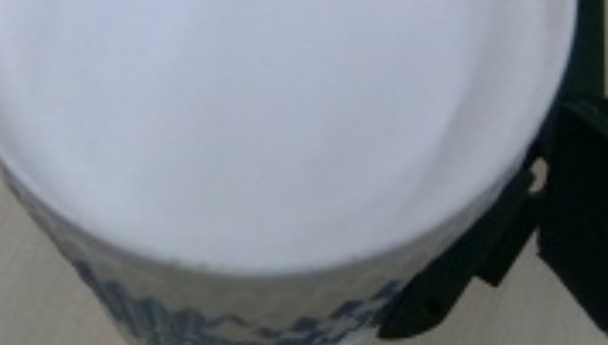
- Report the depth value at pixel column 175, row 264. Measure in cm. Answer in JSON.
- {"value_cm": 7.4}
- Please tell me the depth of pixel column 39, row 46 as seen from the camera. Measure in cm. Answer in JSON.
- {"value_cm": 7.8}
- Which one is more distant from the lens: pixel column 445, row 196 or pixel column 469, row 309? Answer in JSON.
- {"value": "pixel column 469, row 309"}
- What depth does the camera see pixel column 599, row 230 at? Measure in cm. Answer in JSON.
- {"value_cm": 8.8}
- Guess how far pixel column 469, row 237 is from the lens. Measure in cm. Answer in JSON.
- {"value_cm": 14.4}
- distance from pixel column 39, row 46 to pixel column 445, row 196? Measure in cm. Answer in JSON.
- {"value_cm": 4.6}
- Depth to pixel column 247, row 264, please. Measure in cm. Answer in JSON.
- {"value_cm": 7.4}
